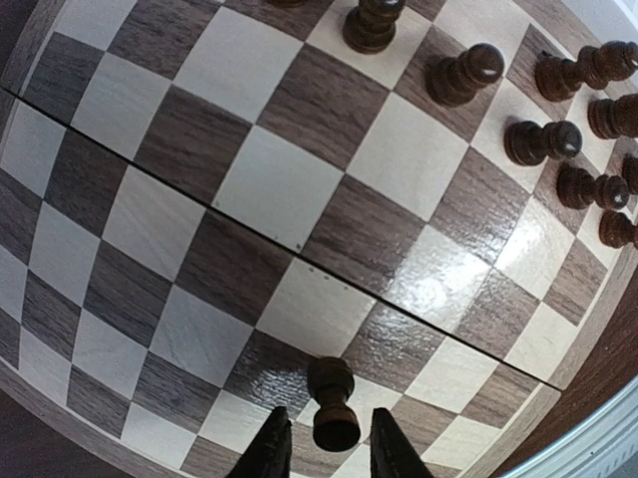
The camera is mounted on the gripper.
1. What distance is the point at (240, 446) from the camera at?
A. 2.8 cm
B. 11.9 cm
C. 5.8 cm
B
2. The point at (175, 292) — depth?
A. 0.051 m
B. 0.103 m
B
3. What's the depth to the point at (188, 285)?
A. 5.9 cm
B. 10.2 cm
B
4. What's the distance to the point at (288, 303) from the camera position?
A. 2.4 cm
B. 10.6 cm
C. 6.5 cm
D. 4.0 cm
B
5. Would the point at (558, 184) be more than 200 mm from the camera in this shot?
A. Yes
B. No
B
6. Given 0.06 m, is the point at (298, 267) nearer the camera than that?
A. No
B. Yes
A
